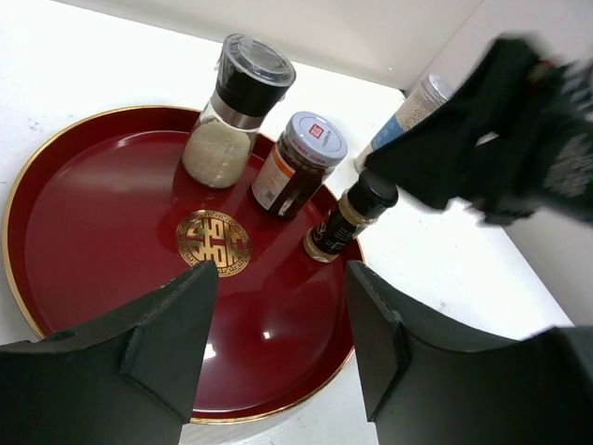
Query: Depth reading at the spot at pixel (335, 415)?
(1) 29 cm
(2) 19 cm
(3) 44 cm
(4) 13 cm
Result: (1)
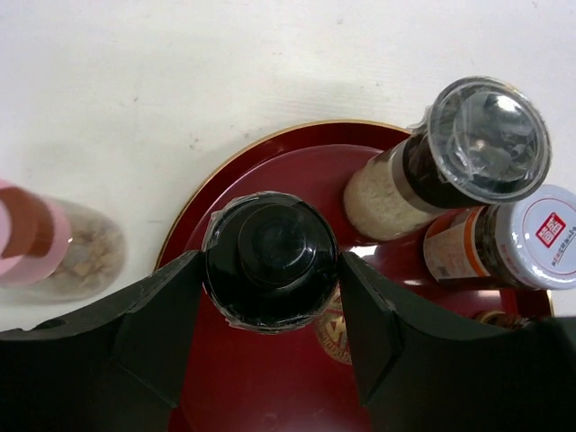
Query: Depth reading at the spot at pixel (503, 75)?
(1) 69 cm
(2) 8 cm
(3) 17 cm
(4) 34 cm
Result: (4)
